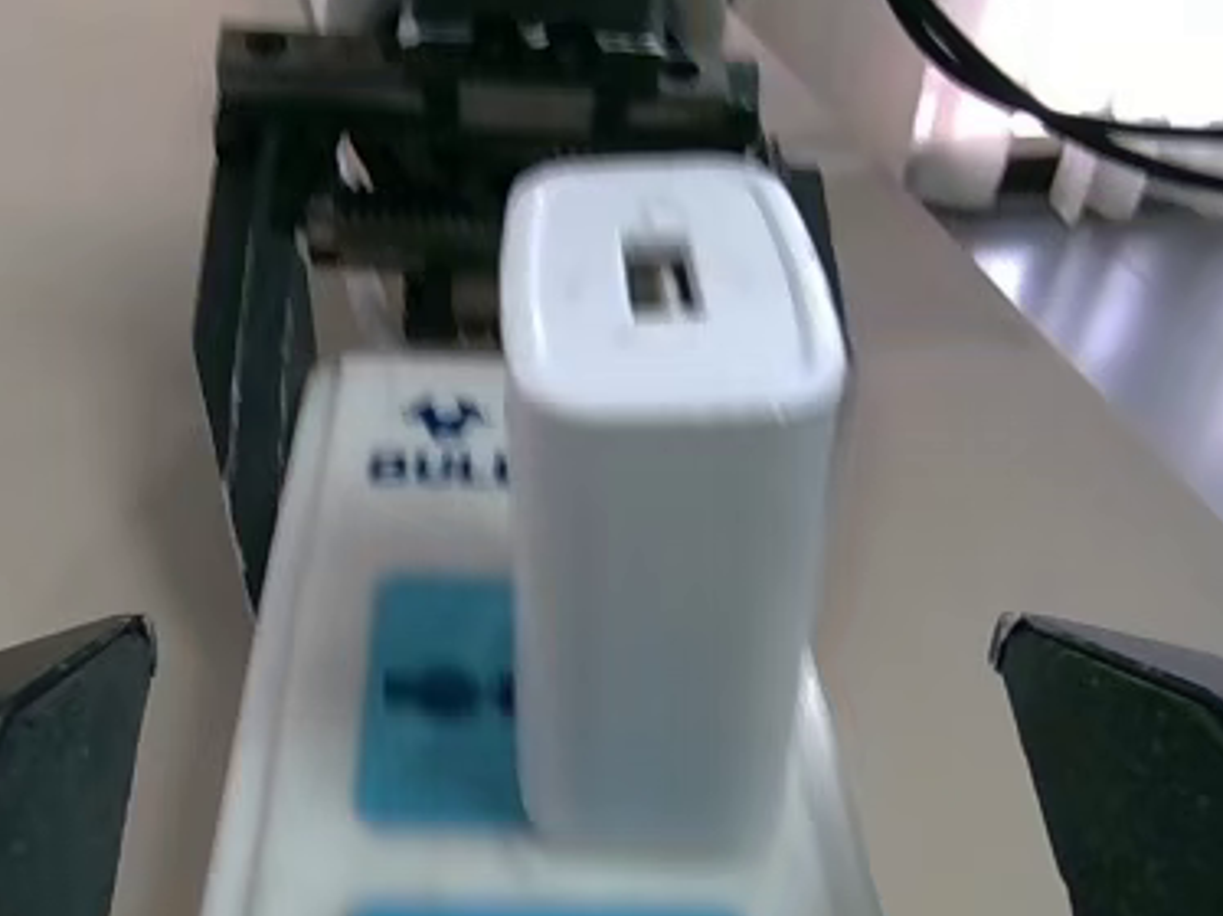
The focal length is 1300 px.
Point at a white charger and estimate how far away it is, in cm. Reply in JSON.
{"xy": [675, 479], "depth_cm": 9.7}
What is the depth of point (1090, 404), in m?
0.237
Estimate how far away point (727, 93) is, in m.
0.192
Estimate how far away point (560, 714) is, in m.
0.112
